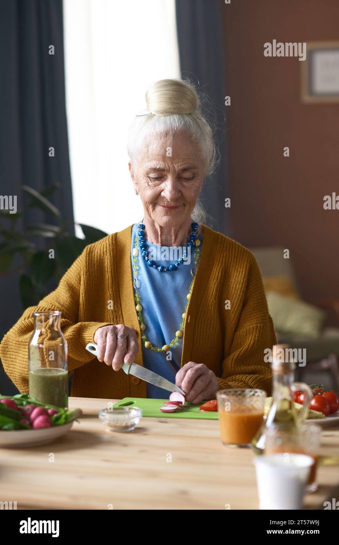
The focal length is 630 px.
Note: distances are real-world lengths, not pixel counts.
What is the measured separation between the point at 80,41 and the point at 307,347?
2.53 meters

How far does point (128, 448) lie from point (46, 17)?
3252 mm

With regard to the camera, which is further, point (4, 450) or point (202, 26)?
point (202, 26)

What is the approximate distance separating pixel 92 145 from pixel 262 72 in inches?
79.8

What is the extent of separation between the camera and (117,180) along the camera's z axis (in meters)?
4.25

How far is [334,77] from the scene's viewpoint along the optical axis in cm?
529

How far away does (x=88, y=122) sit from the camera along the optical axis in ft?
13.5

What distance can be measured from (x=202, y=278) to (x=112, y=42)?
9.66 ft

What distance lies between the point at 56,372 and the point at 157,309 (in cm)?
54

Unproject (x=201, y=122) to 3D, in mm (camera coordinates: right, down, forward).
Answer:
(95, -440, 1845)

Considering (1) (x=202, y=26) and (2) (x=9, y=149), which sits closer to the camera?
(2) (x=9, y=149)

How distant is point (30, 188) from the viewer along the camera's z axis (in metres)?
3.69

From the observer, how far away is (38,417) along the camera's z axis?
1.18 meters

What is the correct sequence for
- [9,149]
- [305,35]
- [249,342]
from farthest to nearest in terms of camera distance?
[305,35], [9,149], [249,342]

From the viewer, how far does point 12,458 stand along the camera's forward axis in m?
1.11

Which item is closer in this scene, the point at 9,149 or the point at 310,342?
the point at 9,149

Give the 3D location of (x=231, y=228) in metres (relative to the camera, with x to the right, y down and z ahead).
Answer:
(0.55, -0.39, 5.62)

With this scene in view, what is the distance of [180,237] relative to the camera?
76.1 inches

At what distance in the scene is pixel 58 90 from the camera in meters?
3.75

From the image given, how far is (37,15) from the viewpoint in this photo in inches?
147

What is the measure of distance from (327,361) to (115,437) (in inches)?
135

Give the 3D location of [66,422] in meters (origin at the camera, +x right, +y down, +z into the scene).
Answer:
(-0.20, 0.29, 1.21)

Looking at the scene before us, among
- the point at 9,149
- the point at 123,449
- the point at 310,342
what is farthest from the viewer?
the point at 310,342
